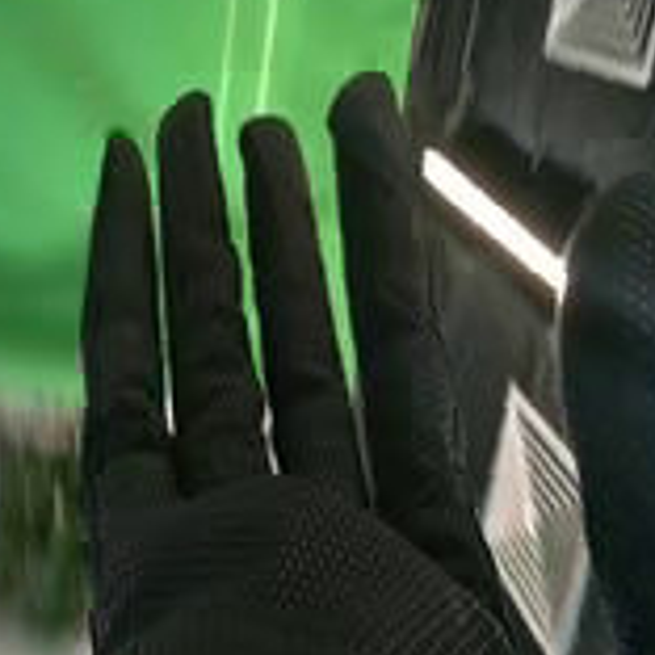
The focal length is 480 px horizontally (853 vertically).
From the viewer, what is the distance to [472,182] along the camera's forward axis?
6.258 ft

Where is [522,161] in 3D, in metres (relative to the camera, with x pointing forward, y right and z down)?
(1.967, 0.780, -0.379)

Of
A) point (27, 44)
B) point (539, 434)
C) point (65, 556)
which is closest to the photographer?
point (27, 44)

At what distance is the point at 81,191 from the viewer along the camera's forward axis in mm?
1142

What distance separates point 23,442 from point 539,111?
8.802 ft

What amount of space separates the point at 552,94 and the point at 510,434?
75.9cm

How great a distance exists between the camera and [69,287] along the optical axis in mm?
1227

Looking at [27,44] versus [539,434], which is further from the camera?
[539,434]

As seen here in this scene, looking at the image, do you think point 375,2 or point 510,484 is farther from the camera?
point 510,484

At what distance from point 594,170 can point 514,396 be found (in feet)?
1.747

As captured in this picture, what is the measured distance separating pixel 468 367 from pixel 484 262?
0.815ft

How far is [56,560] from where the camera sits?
2.566 meters

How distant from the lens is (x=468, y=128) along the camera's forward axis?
2.173 m

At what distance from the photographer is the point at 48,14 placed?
102.4 centimetres

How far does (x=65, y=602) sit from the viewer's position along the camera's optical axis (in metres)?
2.607

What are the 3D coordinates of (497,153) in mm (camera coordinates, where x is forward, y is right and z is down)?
(2052, 712, -417)

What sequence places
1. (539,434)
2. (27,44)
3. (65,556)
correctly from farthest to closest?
(65,556) → (539,434) → (27,44)

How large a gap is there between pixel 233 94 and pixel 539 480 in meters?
1.291

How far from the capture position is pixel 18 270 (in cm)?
116.4

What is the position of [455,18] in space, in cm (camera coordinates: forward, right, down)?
(226.7, 60.4, -82.8)

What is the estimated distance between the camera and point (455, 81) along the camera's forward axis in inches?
87.98

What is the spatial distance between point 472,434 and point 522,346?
296 mm

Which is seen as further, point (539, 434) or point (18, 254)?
point (539, 434)
